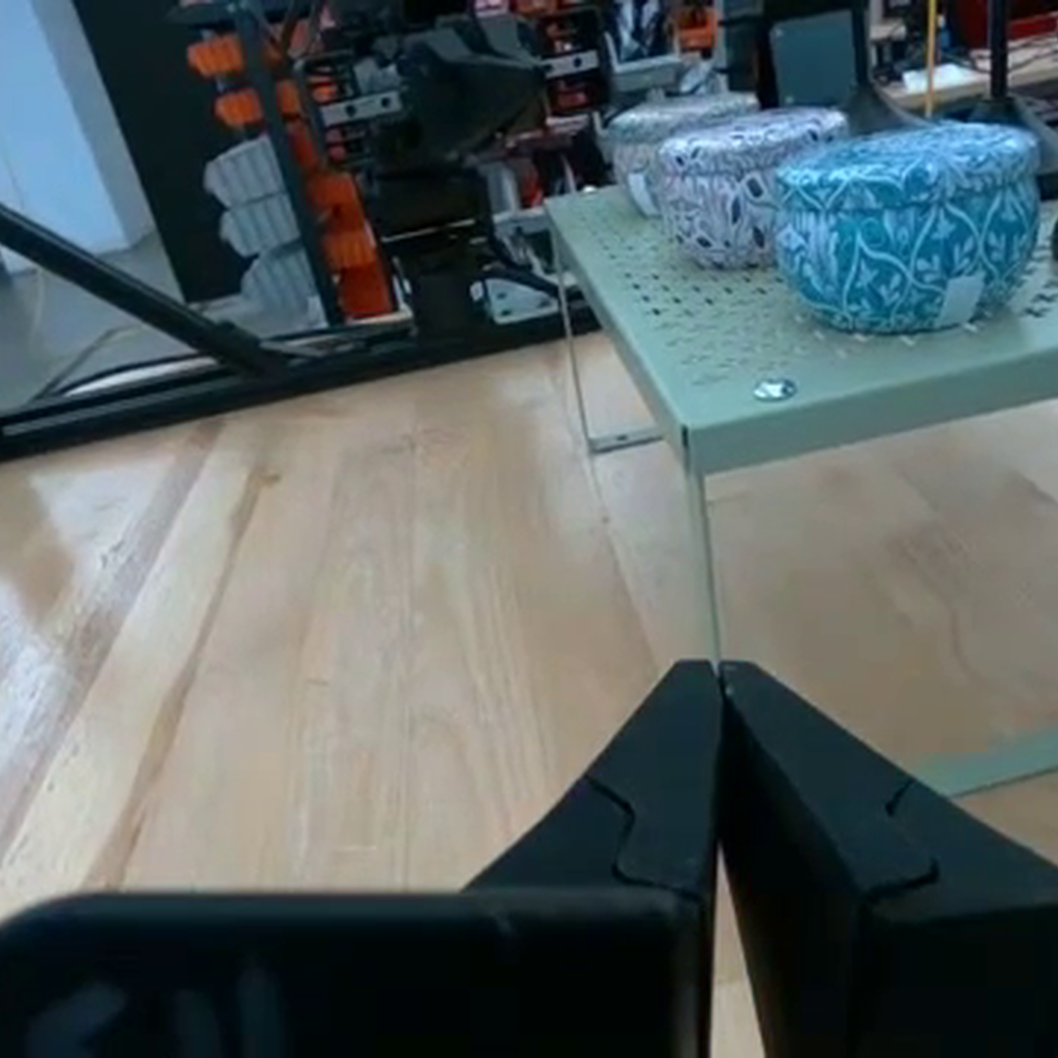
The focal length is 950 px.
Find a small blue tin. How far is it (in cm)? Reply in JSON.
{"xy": [909, 204], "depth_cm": 20.5}
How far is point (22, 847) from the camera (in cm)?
32.5
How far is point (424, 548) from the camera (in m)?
0.466
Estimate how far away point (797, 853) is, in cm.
7.1
